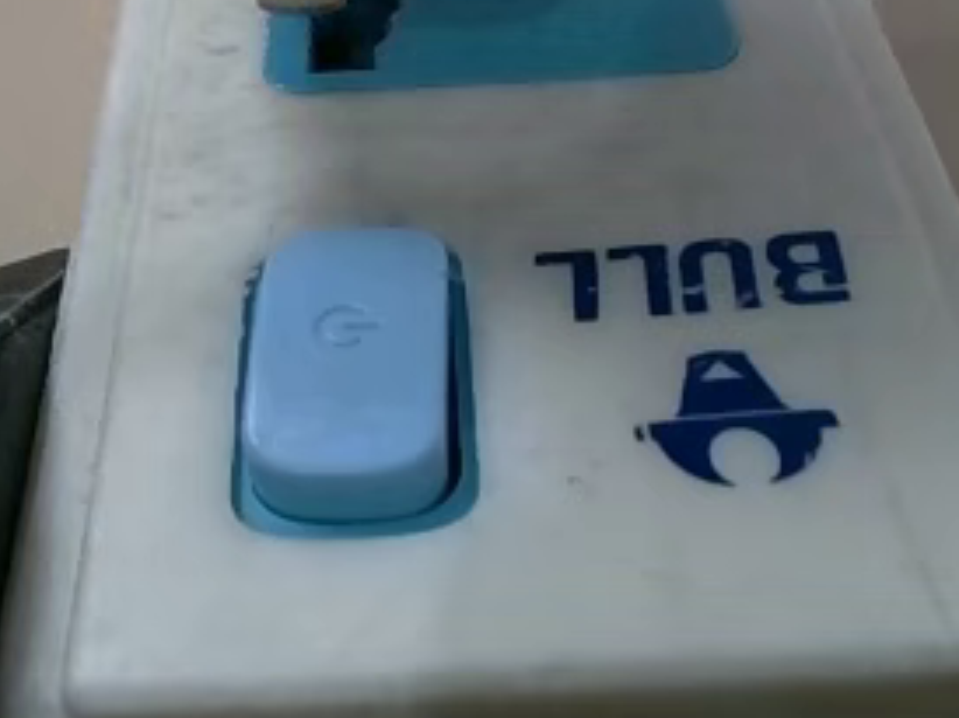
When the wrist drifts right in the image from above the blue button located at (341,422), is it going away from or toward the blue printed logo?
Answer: toward
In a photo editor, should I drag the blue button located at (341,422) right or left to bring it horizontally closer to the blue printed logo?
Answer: right
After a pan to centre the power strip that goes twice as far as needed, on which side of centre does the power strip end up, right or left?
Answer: left
